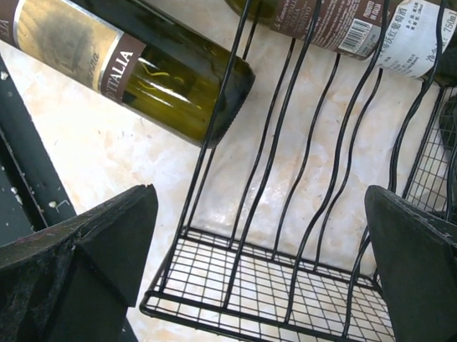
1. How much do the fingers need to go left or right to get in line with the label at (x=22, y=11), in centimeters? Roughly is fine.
14 cm to the left
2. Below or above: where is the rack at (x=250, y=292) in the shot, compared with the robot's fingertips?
Below
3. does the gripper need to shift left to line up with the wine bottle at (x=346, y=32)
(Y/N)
N
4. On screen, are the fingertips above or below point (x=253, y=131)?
Below
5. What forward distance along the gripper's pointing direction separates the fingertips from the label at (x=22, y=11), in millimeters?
121 mm
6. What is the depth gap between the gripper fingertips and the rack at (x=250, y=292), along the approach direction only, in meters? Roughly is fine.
0.04 m
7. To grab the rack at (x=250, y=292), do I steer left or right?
Left
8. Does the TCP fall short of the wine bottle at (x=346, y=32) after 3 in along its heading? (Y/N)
Y
